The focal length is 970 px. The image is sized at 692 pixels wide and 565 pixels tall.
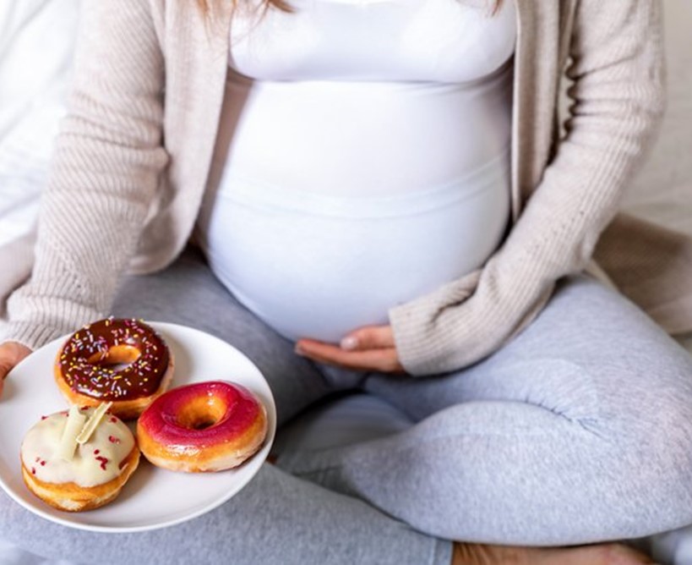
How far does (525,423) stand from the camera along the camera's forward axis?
2.93ft

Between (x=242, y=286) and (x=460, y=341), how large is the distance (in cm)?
24

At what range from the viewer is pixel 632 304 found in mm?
1019

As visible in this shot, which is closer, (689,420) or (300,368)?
(689,420)

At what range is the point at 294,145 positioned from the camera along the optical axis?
0.92 metres

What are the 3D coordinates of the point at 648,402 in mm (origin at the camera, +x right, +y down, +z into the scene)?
(268, 106, 858)

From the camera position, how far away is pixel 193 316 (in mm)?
999

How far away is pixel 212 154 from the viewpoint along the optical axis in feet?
3.16

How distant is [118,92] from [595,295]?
1.71ft

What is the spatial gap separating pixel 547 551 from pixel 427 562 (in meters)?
0.11

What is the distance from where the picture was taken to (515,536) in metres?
0.90

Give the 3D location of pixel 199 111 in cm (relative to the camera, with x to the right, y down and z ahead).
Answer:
(-14, -17, 94)

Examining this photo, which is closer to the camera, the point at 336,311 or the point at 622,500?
the point at 622,500

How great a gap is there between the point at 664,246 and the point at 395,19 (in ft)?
1.60

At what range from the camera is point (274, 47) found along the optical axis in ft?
2.87

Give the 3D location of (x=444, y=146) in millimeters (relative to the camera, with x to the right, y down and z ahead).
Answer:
(94, -131, 932)

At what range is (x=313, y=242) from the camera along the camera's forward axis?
951mm

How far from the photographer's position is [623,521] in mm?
851

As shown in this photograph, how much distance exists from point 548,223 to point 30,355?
0.51 m

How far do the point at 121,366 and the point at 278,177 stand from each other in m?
0.27
